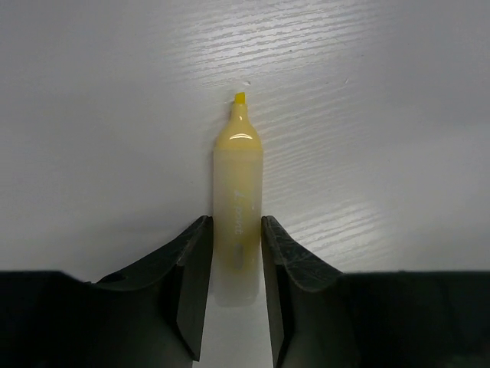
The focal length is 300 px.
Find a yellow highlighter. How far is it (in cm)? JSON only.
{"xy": [239, 152], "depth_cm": 13.7}
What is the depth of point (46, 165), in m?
0.133
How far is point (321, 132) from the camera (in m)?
0.152
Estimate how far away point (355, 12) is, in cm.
14.7
